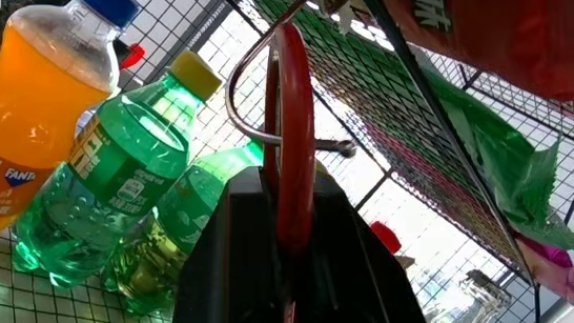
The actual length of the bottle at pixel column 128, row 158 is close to 15.1cm.
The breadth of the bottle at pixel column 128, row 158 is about 5.6cm.
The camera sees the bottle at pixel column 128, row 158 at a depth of 22.5cm.
